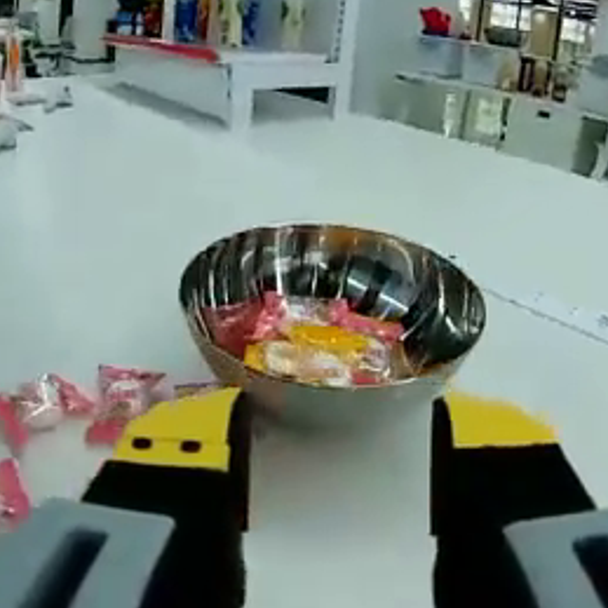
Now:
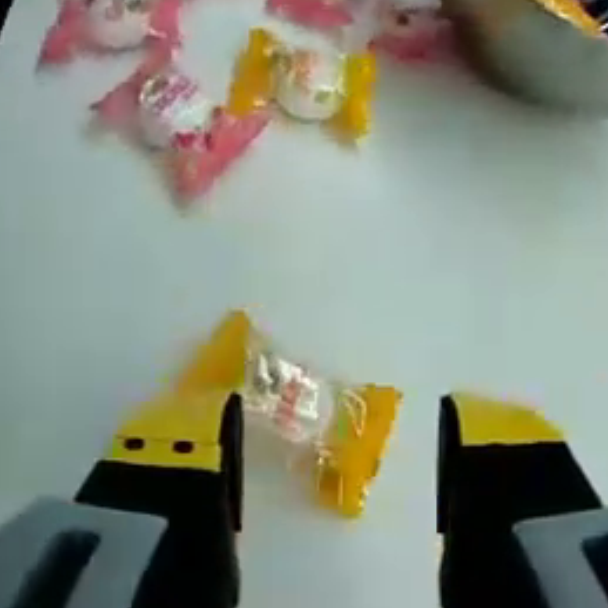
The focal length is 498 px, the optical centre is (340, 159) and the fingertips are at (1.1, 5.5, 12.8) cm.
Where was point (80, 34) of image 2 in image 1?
out of view
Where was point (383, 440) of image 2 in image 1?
out of view
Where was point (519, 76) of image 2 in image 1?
[310, 420]
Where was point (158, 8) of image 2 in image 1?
[0, 480]
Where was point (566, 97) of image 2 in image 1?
[364, 423]
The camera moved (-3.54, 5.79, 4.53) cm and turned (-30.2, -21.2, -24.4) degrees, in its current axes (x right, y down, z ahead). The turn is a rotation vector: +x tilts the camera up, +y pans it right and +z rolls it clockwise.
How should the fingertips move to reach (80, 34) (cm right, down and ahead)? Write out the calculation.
Match in image 1: out of view, so can't triangulate
Depth ~ 23.1 cm
Right of the camera ~ -13.7 cm
Down from the camera ~ -6.6 cm
Offset = (right, down, depth) - fingertips = (-13.7, -6.6, 23.1) - (1.1, 5.5, 12.8) = (-14.8, -12.1, 10.3) cm
Would the fingertips close on that exact spot? no
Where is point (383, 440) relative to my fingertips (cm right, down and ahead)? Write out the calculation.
Match in image 1: out of view, so can't triangulate
Depth ~ 14.7 cm
Right of the camera ~ 1.4 cm
Down from the camera ~ 9.4 cm
Offset = (right, down, depth) - fingertips = (1.4, 9.4, 14.7) - (1.1, 5.5, 12.8) = (0.3, 3.9, 1.9) cm
Would the fingertips close on that exact spot? no
